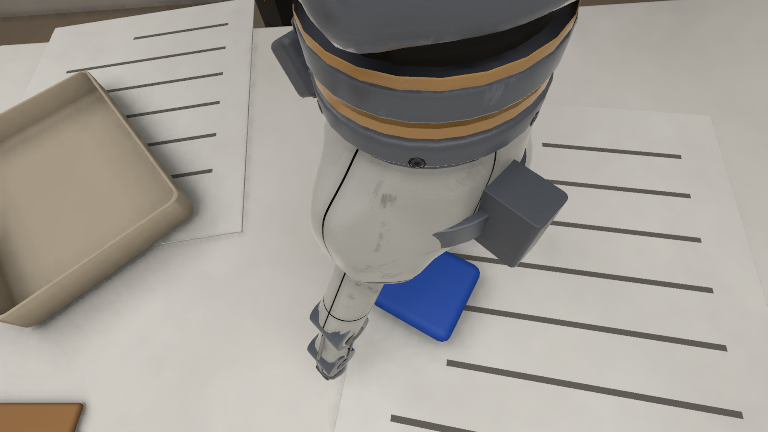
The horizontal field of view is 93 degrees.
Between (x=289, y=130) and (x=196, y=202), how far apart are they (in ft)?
0.359

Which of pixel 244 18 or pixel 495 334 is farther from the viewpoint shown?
pixel 244 18

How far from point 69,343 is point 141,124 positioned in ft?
0.711

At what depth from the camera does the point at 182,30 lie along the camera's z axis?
0.451 metres

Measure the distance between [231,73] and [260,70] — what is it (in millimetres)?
32

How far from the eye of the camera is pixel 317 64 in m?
0.073

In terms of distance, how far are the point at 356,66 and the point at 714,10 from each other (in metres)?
0.531

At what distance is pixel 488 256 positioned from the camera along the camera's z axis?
28.5 centimetres

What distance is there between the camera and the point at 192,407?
9.90 inches

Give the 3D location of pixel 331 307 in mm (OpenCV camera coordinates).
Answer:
(-22, 39, 156)

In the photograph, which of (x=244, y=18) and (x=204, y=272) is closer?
(x=204, y=272)

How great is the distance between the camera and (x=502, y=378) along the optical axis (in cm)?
24.4

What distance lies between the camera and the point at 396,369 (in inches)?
9.91

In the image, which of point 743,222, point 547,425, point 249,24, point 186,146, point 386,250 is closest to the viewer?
point 386,250

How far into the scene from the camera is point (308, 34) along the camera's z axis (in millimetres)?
75

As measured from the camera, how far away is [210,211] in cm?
32.4

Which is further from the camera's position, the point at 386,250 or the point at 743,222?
the point at 743,222

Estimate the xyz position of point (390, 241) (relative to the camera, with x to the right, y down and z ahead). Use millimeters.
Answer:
(2, 7, 106)

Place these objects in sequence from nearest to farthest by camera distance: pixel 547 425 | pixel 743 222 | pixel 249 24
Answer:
pixel 547 425, pixel 743 222, pixel 249 24

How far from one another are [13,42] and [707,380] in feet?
8.644

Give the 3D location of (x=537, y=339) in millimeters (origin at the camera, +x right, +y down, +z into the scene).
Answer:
(106, 85, 254)

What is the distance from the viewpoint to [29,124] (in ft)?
1.244

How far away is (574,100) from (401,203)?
333 millimetres
